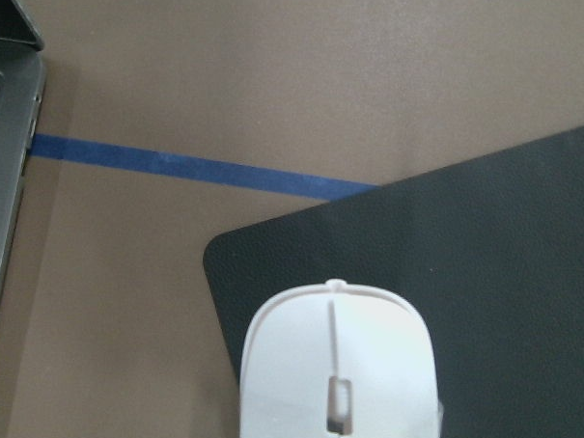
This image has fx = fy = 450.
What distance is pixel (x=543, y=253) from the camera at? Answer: Around 20.2 cm
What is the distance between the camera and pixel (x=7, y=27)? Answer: Around 18.3 cm
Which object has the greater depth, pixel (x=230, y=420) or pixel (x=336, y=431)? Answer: Pixel (x=230, y=420)
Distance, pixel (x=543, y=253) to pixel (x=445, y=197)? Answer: Around 5.1 cm
